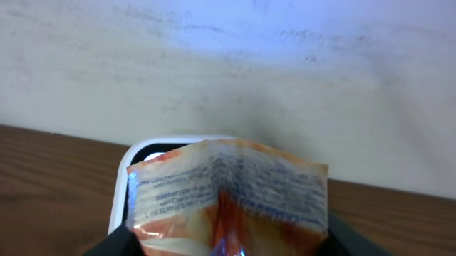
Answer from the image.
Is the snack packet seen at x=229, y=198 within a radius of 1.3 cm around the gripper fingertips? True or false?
false
